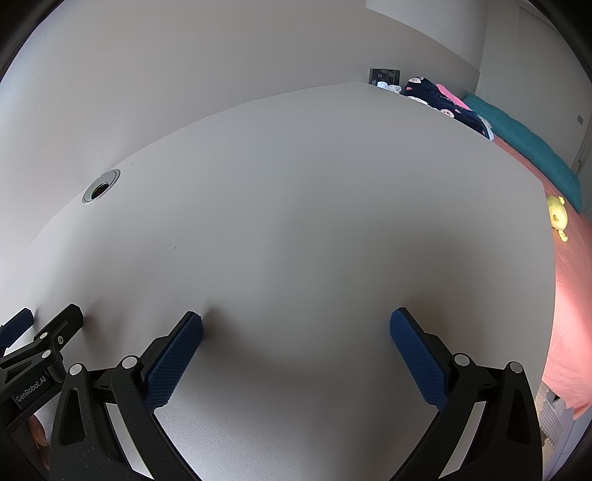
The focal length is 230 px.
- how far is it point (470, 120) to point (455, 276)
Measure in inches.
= 24.6
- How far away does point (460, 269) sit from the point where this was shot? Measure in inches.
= 4.8
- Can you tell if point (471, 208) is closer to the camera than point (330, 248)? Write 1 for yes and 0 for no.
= 0
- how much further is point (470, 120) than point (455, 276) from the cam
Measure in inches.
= 11.9
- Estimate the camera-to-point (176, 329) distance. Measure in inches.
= 3.3
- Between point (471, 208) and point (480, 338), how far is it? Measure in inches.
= 4.8
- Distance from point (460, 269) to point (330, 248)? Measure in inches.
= 3.5
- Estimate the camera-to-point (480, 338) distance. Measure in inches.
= 3.7
